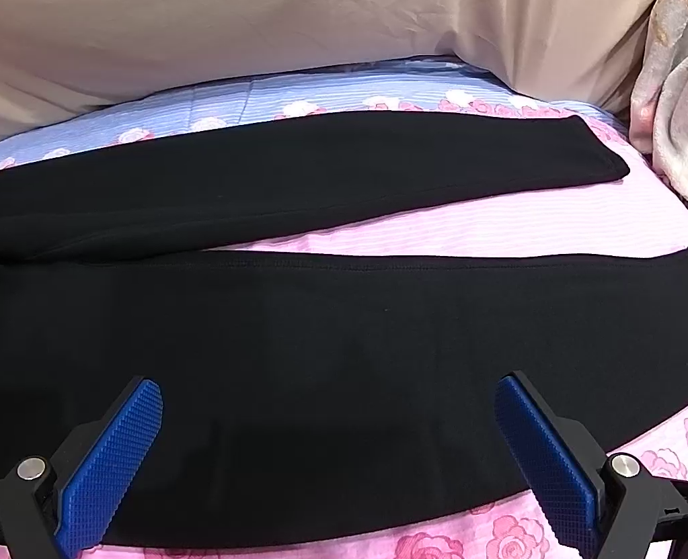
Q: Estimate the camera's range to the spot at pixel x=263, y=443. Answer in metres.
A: 0.19 m.
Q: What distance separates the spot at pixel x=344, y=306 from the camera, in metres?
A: 0.25 m.
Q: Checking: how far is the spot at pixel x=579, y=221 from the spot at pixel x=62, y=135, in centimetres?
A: 57 cm.
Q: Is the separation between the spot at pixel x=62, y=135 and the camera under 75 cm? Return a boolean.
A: True
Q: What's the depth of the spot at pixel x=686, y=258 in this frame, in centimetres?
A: 28 cm.
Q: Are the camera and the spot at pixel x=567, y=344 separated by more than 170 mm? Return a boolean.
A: True
